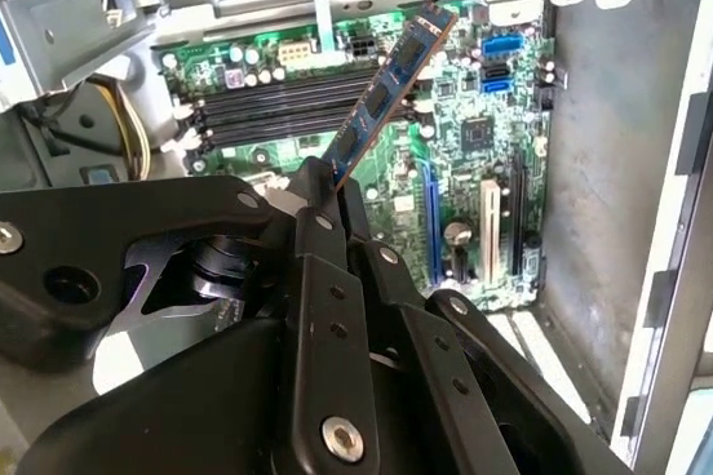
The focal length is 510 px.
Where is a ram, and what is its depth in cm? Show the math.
Pixel: (390, 90)
Edge pixels: (332, 164), (442, 8)
Apparent size = √((442 - 332)² + (164 - 8)²) = 191 px
True size ≈ 5.3 cm
Distance from the camera = focal length × true size / apparent size = 510 × 5.3 / 191 = 14.2 cm
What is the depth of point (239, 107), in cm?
32.8
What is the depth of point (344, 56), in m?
0.317
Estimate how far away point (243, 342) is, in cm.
7.9
